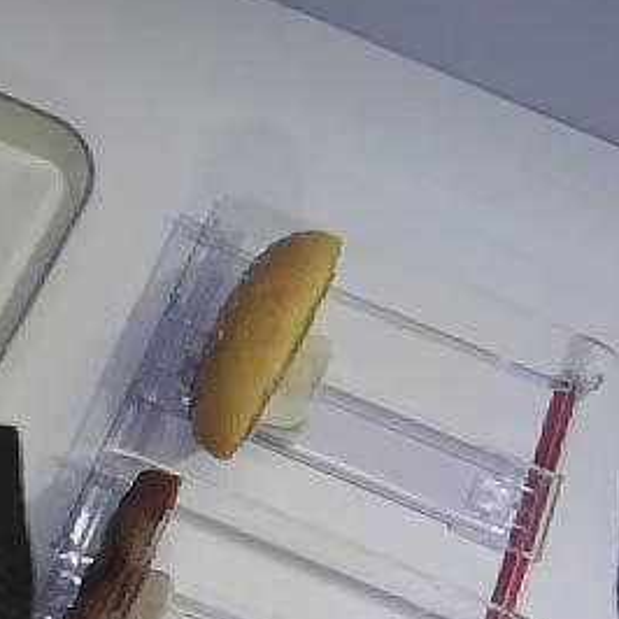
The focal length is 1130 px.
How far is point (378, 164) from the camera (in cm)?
53.0
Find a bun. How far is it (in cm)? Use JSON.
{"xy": [264, 340], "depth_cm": 39.0}
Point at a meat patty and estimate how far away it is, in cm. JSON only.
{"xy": [108, 599], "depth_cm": 35.5}
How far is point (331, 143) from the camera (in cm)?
52.9
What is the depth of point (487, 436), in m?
0.491
